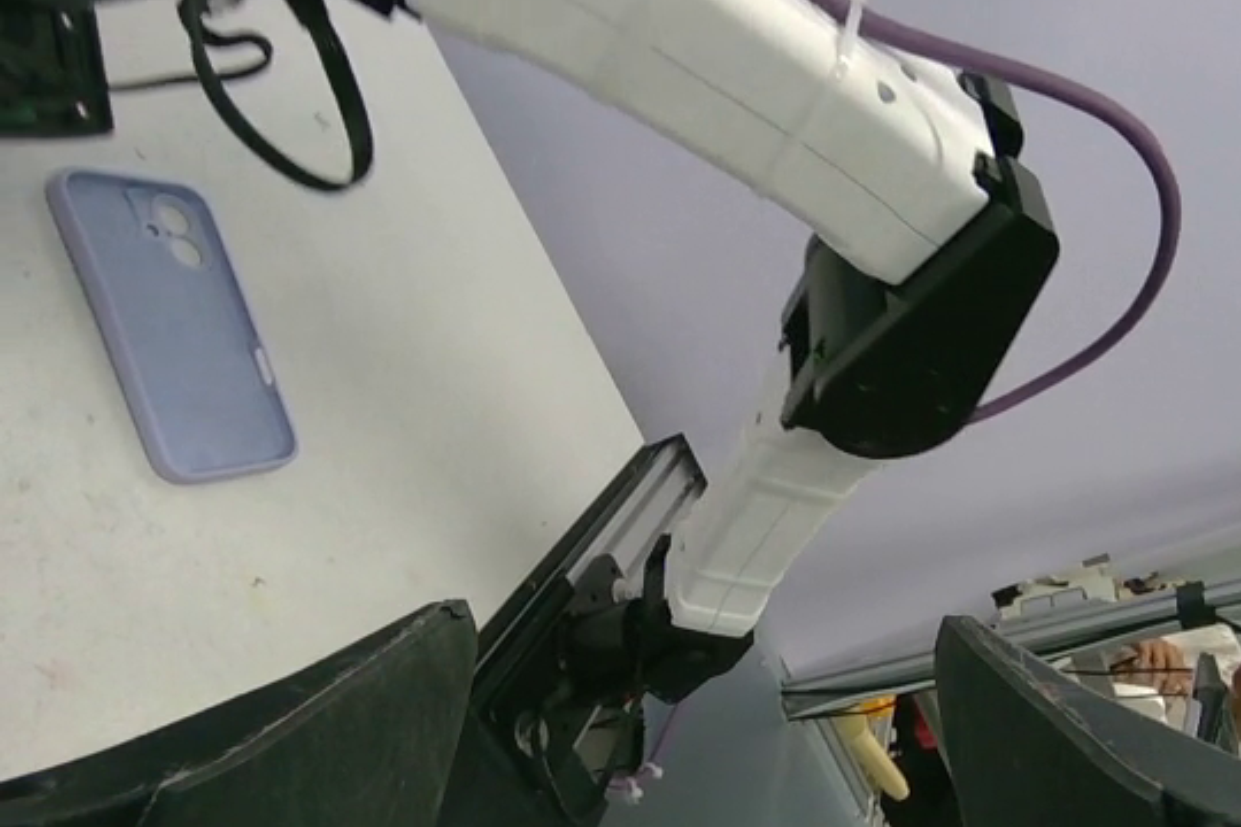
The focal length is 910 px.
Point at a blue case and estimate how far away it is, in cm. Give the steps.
Location: (141, 237)
Opposite edges: (117, 175), (235, 476)
Size in the image = √((235 − 117)² + (476 − 175)²) = 323 px
Real size ≈ 15.5 cm
Distance = focal length × real size ÷ size in the image = 910 × 15.5 ÷ 323 = 43.7 cm
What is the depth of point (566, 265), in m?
0.821
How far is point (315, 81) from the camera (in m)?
0.578
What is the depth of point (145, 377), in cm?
41.4
